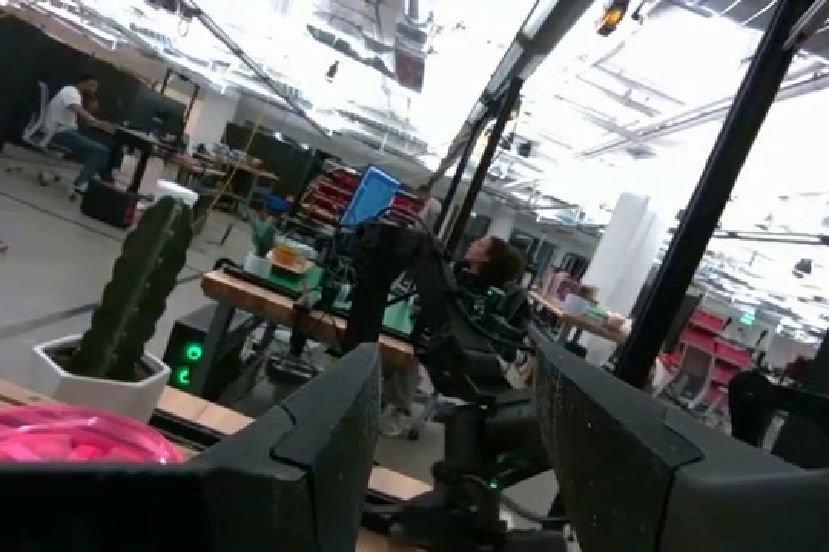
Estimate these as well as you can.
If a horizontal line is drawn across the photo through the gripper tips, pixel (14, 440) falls below it.
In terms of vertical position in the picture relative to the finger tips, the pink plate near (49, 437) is further down.
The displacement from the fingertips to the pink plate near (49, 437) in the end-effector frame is 294 mm to the left, 187 mm down and 215 mm forward.
